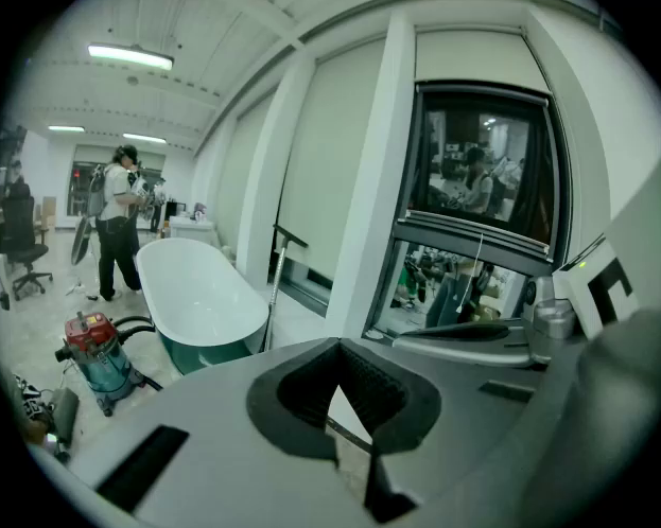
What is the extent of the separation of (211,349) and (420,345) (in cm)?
70.1

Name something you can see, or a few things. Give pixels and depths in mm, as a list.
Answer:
- bathtub (202, 298): 1146 mm
- upright wand (274, 293): 891 mm

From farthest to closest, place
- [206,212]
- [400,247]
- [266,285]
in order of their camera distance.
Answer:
[206,212] → [266,285] → [400,247]

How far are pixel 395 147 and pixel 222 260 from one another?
56.73 inches

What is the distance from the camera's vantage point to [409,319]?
2.712 feet

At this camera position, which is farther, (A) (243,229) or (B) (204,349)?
(A) (243,229)

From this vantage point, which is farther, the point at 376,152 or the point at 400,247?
the point at 400,247

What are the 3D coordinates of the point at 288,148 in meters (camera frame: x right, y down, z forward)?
(-0.340, -0.905, 1.077)

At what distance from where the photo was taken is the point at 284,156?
1.080 m

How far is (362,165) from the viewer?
511mm

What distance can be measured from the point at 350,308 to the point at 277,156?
117.7 centimetres

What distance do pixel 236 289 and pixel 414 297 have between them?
3.821 ft

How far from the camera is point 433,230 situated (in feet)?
2.067

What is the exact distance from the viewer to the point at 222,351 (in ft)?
1.699

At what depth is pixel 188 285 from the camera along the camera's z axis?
1078 mm

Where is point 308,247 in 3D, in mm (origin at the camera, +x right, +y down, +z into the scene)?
(-144, -106, 1026)

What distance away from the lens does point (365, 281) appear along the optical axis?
2.018 ft

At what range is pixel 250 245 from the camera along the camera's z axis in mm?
1111
